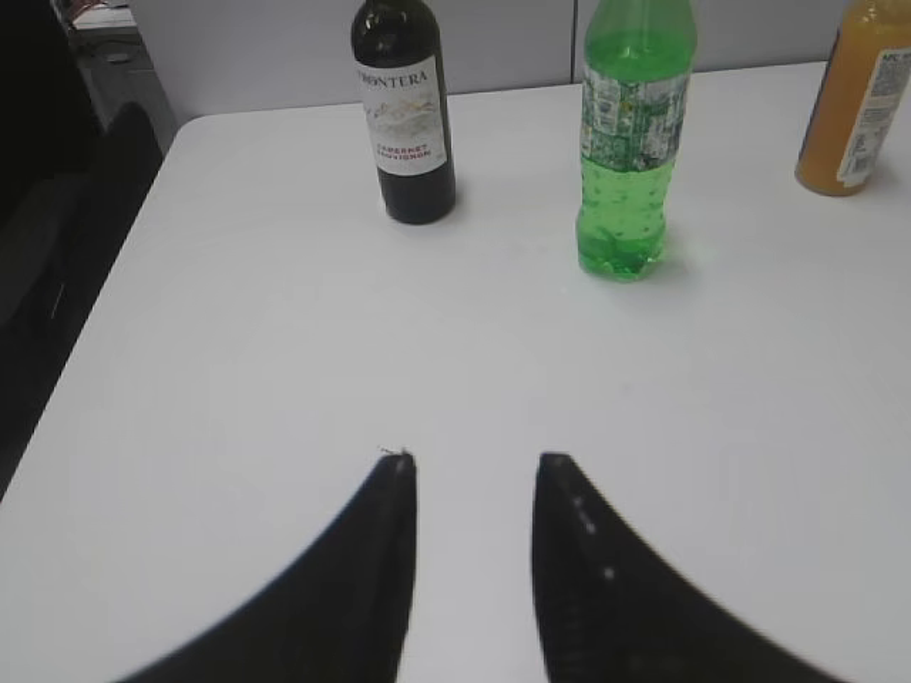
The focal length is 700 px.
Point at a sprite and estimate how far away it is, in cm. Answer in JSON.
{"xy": [629, 143], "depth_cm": 40.5}
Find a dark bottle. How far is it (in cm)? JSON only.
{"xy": [406, 115], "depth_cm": 47.9}
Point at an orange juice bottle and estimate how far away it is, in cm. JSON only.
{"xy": [857, 100], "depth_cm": 48.3}
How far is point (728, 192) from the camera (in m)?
0.56
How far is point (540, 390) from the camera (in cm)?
43.6
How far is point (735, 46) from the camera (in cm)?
68.0
